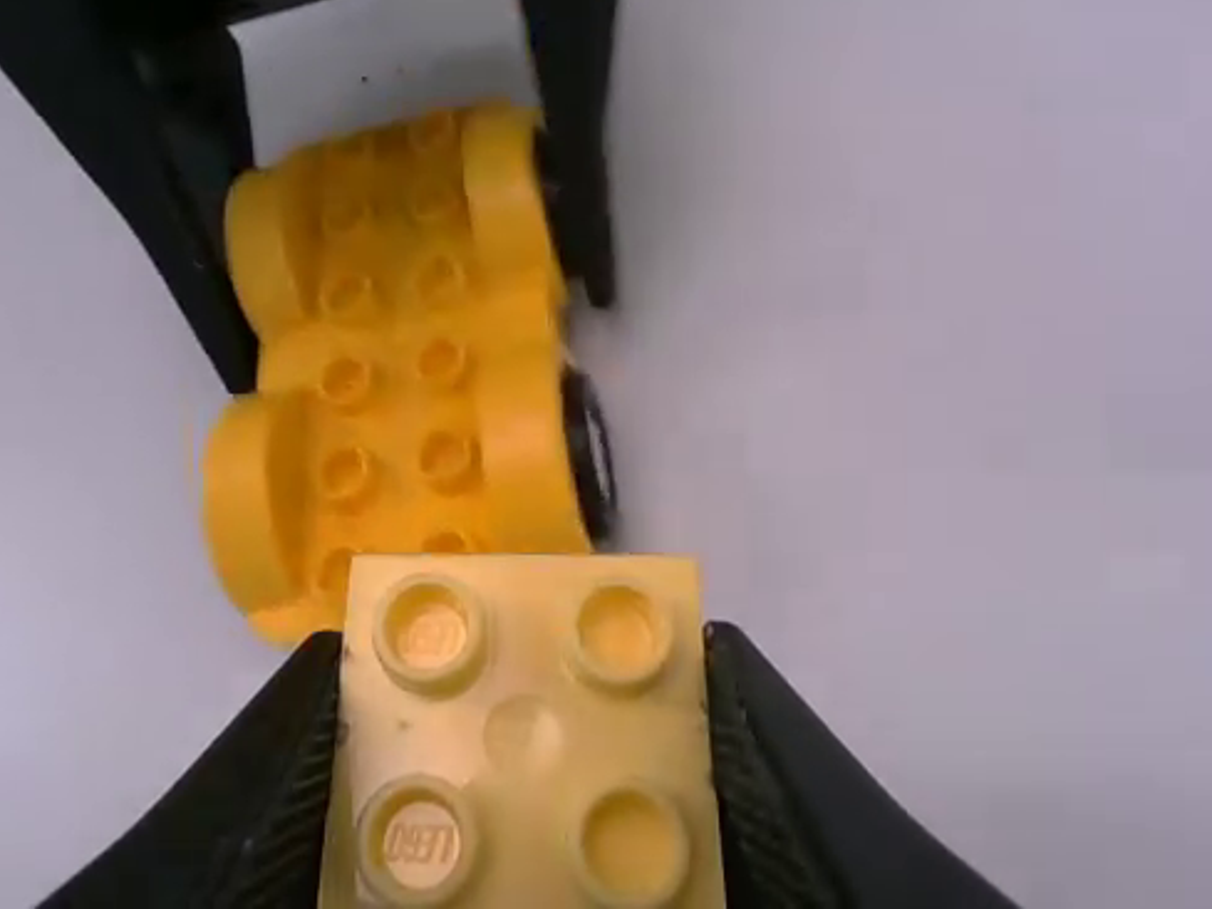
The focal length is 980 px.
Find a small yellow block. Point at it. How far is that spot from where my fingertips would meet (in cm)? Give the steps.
Where the fingertips would meet: pixel (520, 682), depth ≈ 9.5 cm
Small yellow block: pixel (524, 754), depth ≈ 8.0 cm
Forward = object depth - fingertip depth = 8.0 - 9.5 = -1.5 cm
Right of the fingertips ≈ 0.0 cm
Down from the fingertips ≈ 0.1 cm
Total distance = √(forward² + right² + down²) = √((-1.5)² + 0.0² + 0.1²) = 1.5 cm
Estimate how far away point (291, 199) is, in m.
0.167
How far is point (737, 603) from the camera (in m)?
0.151
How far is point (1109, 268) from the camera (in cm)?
16.8
